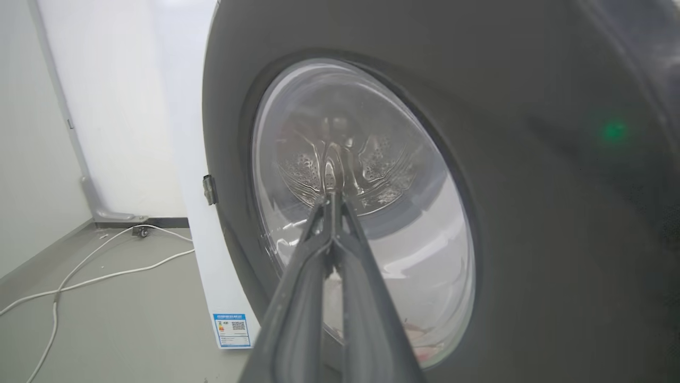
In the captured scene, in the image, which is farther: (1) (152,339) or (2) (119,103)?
(2) (119,103)

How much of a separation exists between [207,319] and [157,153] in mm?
654

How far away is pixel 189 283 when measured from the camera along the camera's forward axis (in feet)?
2.754

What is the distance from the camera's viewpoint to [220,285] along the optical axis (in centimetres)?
52.4

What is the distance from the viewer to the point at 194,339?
65.8 centimetres

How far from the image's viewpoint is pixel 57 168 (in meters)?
0.880

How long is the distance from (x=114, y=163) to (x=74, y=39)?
1.435 feet

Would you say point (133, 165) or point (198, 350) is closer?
point (198, 350)

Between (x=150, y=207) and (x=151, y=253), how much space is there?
21.4 cm

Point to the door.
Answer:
(530, 213)

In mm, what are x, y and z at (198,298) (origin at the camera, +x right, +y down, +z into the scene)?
(-421, 346, 782)

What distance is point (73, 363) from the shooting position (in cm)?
58.1

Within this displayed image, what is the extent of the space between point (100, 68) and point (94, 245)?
26.68 inches

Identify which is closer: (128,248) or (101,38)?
(101,38)

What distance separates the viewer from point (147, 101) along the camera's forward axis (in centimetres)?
90.6

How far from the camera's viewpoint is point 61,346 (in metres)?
0.620

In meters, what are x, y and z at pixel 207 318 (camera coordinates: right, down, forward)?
(-0.361, 0.373, 0.713)

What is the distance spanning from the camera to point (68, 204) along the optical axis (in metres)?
0.937
